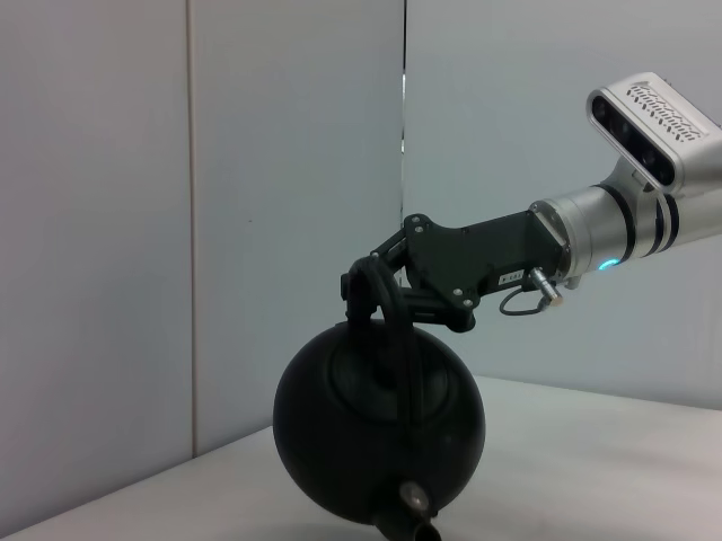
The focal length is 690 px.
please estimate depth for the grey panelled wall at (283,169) 69.7 cm from the camera.
